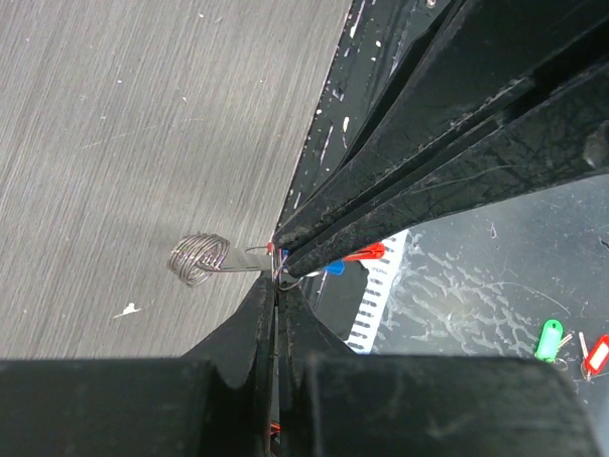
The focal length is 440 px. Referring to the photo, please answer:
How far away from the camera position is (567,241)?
496 mm

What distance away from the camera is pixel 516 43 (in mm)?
72

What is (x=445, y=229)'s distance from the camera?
0.453 m

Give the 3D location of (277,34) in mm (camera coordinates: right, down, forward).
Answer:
(-26, -182, 409)

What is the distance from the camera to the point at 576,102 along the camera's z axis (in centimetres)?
7.2

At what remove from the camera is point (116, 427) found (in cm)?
3.0

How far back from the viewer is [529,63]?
73 millimetres

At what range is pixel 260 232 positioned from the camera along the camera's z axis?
40.2 cm

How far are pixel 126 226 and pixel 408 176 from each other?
12.87 inches

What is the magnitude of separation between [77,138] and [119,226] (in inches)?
3.22

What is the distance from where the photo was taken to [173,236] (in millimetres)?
380

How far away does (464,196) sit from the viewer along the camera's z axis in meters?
0.089

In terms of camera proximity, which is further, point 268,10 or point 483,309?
point 483,309

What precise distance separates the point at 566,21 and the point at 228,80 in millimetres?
361

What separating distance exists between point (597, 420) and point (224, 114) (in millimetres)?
529

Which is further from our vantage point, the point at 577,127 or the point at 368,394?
the point at 577,127

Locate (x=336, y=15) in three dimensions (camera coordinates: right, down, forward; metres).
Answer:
(0.030, -0.207, 0.426)

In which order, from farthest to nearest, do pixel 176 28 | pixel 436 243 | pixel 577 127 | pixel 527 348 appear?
1. pixel 527 348
2. pixel 436 243
3. pixel 176 28
4. pixel 577 127

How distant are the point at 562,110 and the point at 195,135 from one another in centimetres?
34.9

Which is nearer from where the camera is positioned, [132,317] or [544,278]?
[132,317]

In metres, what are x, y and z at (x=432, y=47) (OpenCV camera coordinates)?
(0.024, -0.033, 0.082)

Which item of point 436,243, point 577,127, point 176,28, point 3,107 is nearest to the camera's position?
point 577,127

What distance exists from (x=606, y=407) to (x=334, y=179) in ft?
1.876
